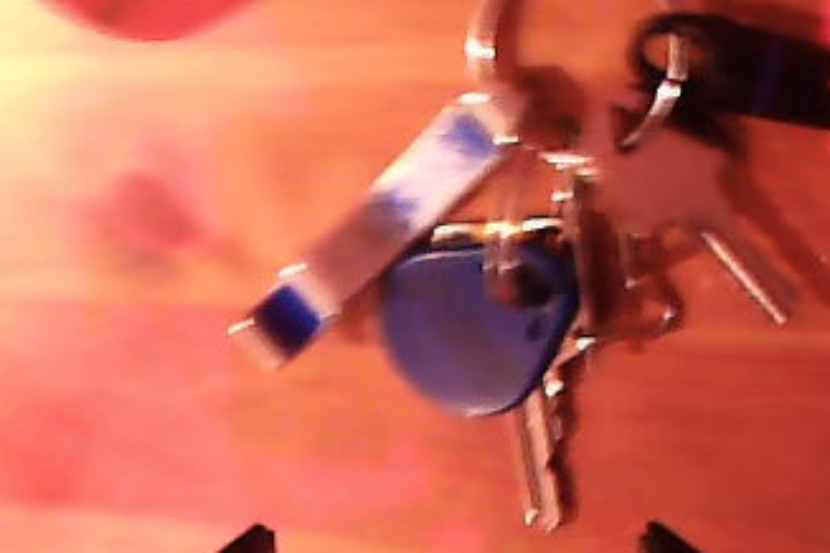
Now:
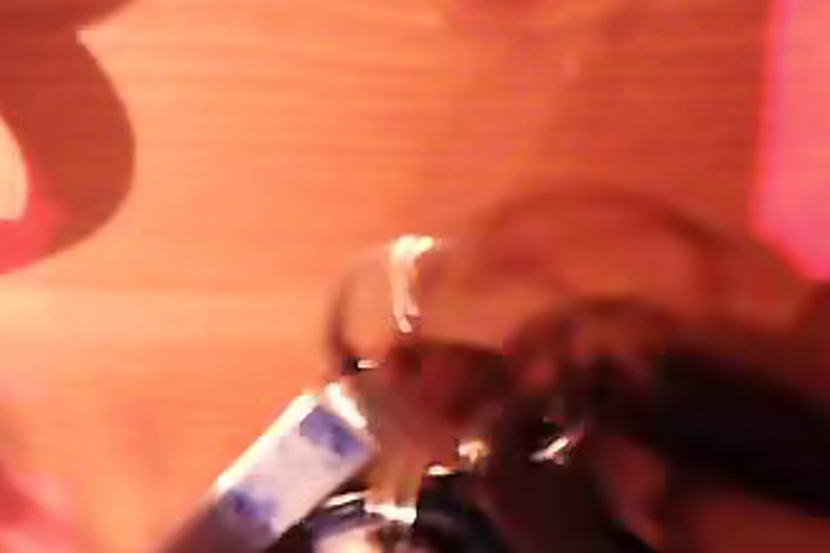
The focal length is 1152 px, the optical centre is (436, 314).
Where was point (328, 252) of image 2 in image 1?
[429, 7]
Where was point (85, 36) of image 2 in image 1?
out of view
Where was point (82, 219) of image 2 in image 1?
out of view
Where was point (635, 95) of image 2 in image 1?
out of view
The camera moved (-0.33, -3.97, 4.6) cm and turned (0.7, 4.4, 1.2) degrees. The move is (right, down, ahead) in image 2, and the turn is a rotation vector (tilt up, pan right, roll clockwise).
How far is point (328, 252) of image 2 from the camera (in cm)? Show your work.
Same point in image 1: (429, 7)
Lens distortion: small
With the camera's turn undone = (429, 7) rotated by (-0.7, -4.4, -1.2) degrees = (334, 22)
Parallax in y = 22 - 252 = -230 px
Pixels from centre = 22 - 314 = -292 px
Depth = (focal length * move down - pixels from centre * move ahead) / parallax = (1152 * (-3.97) - (-292) * 4.6) / (-230) = (-4573.44 - (-1343.2)) / (-230) = -3230.24 / (-230) = 14.0 cm
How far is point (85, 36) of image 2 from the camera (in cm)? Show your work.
Same point in image 1: out of view, so can't triangulate
Depth by eye ~ 13.9 cm
